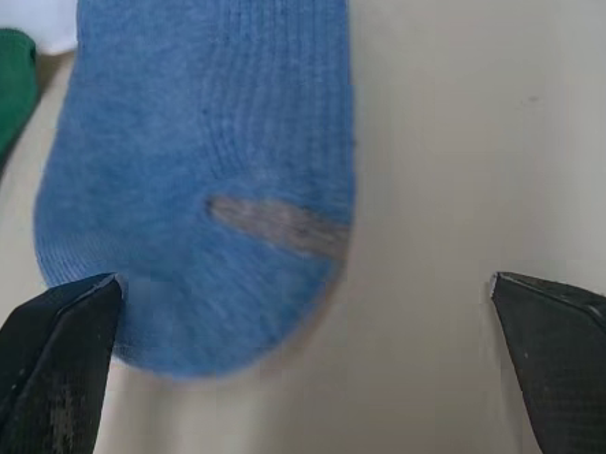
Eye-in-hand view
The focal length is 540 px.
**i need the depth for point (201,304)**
9.9 centimetres

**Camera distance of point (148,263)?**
10.3 centimetres

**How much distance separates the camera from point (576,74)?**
11.6 centimetres

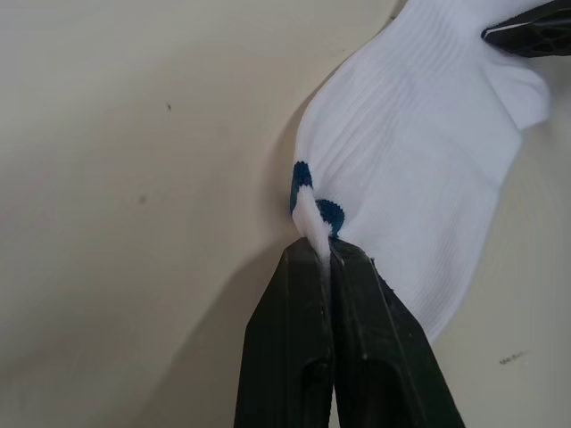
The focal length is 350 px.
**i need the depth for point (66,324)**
7.2 centimetres

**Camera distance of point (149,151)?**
9.0 centimetres

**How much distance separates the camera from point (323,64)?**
12.6 centimetres

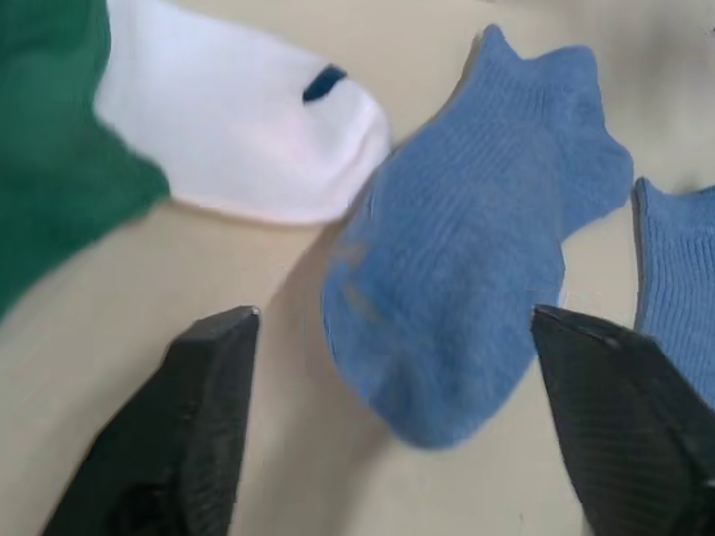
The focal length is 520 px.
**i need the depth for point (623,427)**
6.8 centimetres

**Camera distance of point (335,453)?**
13.3 centimetres

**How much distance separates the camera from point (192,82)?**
16.1 centimetres

